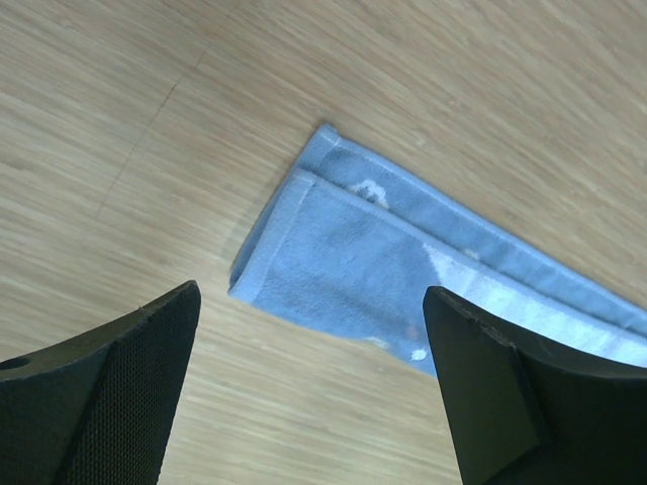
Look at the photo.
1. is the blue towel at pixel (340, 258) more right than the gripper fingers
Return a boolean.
true
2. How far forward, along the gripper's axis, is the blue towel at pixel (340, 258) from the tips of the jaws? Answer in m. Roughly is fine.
approx. 0.10 metres
